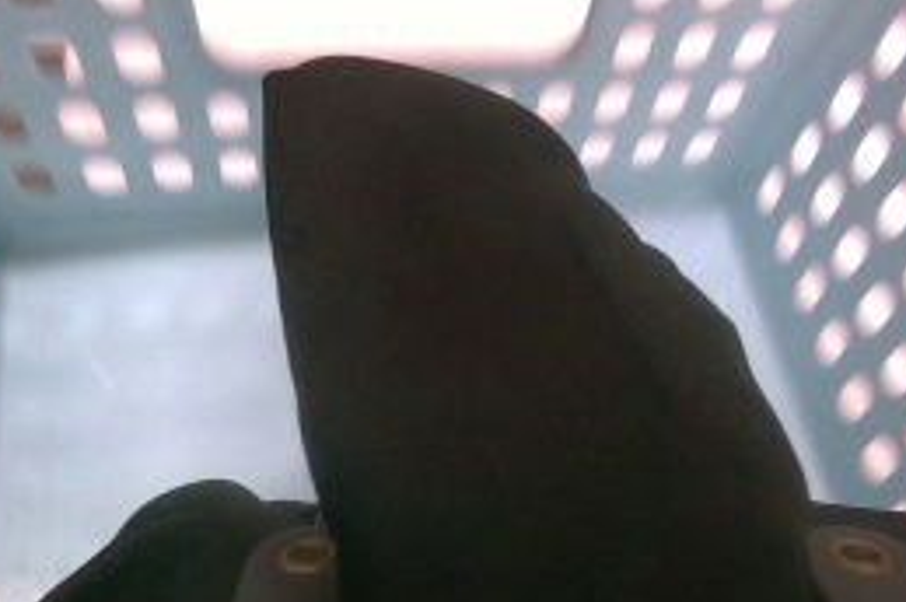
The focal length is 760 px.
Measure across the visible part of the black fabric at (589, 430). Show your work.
Actual size ~ 5.2 cm
Edges: (314, 473), (764, 404)
Apparent size = sqrt((764 - 314)**2 + (473 - 404)**2) = 455 px
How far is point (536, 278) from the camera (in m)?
0.093
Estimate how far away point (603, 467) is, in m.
0.076
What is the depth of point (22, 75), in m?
0.146
